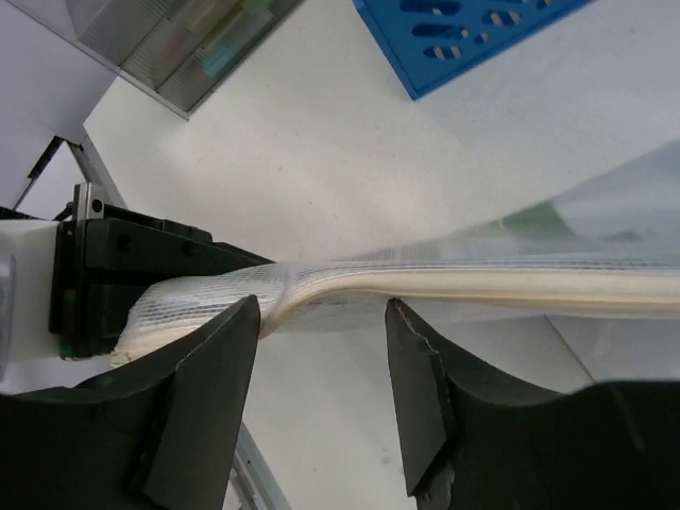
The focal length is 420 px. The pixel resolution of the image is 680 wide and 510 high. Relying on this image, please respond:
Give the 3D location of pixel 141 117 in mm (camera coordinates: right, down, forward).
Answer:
(-314, -227, 652)

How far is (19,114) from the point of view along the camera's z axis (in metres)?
0.703

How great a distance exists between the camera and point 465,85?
387 mm

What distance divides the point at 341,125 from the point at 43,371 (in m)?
0.570

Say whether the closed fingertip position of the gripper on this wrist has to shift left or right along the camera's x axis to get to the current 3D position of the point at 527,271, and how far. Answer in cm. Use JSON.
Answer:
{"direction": "right", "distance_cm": 6.6}

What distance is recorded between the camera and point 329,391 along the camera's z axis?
0.375 meters

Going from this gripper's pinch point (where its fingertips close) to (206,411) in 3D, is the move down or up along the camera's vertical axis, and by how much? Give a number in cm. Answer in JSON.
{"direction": "down", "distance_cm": 1.8}

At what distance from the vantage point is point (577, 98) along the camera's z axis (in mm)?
334

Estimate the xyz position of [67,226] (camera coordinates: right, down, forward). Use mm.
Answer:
(-122, -15, 184)

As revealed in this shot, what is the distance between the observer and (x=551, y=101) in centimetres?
34.4

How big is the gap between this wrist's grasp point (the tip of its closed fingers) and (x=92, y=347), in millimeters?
107

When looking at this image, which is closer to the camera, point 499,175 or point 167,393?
point 167,393

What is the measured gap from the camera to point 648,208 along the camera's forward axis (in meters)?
0.291

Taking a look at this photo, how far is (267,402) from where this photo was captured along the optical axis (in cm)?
40.5

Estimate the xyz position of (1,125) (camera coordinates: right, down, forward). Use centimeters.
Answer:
(-57.6, -23.0, 70.0)

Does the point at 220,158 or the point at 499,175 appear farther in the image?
the point at 220,158

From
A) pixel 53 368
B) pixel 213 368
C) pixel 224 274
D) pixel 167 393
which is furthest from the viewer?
pixel 53 368

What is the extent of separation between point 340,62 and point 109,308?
0.398 m

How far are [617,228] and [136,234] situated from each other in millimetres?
311

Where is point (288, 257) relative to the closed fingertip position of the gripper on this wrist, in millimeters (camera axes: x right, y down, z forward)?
(-48, -20, 288)

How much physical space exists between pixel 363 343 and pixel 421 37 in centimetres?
26.6

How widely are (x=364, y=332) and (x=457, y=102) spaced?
0.229m

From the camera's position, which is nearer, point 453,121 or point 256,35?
point 453,121

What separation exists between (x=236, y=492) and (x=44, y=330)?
11.37 inches

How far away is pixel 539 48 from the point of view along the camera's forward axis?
1.184 ft

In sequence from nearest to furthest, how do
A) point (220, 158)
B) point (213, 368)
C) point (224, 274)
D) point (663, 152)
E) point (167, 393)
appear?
point (167, 393) → point (213, 368) → point (224, 274) → point (663, 152) → point (220, 158)

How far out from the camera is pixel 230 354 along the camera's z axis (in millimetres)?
113
